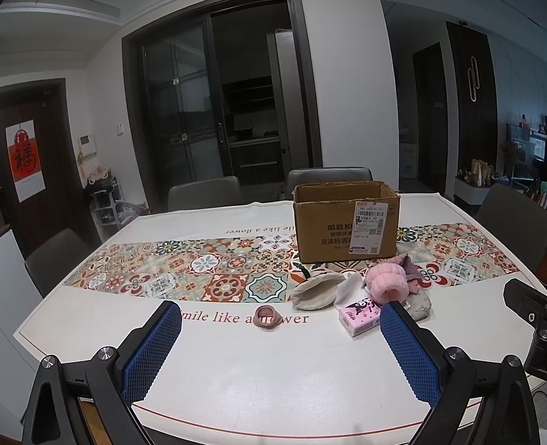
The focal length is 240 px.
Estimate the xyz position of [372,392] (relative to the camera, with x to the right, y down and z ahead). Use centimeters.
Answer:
(13.2, 22.7, 24.4)

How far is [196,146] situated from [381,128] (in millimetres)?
1431

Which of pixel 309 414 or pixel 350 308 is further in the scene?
pixel 350 308

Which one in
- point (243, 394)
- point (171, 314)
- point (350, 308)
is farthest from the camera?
point (350, 308)

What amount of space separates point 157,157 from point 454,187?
125.24 inches

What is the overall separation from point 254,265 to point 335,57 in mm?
1518

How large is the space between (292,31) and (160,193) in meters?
1.794

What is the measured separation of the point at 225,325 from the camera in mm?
405

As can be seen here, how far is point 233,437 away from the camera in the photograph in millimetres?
210

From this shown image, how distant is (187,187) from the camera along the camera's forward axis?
1.058m

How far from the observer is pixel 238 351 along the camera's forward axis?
347 mm

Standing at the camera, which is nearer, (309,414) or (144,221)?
(309,414)

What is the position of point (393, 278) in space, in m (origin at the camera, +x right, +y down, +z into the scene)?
(0.188, 0.087, 0.339)

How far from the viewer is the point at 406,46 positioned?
100.32 inches

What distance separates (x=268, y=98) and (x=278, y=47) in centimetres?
195.8

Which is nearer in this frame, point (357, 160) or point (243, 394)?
point (243, 394)

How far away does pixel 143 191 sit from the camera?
1.944 m

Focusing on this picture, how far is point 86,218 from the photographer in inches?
68.73

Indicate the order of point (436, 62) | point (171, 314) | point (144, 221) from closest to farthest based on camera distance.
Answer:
point (171, 314) < point (144, 221) < point (436, 62)

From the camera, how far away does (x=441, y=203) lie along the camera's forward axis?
2.497ft

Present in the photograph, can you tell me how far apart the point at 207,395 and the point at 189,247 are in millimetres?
491

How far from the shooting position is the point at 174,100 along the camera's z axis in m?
1.687

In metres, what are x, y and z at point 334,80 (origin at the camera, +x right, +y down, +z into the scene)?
(0.406, -0.974, 1.404)
